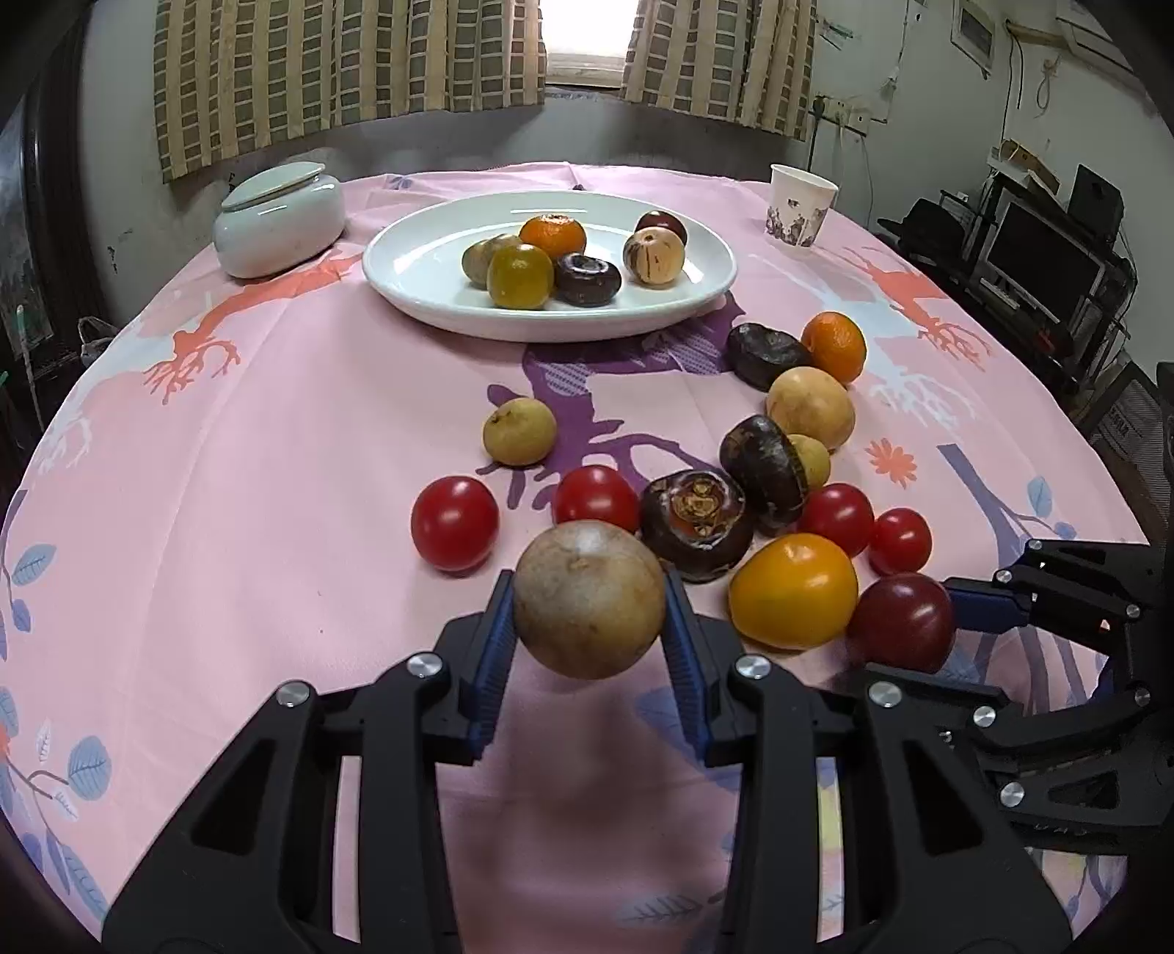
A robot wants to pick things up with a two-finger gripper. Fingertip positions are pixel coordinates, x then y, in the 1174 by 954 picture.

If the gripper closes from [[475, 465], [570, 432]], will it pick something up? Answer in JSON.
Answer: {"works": true}

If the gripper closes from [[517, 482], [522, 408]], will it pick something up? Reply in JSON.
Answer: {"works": true}

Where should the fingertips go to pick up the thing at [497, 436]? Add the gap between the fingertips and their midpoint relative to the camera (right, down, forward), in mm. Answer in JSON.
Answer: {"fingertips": [[459, 462], [580, 429]], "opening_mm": 52, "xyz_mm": [-26, -8, 179]}

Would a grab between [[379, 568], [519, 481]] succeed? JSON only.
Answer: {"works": true}

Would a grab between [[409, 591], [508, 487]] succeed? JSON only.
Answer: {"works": true}

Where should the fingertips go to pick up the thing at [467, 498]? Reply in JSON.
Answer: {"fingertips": [[387, 554], [531, 514]]}

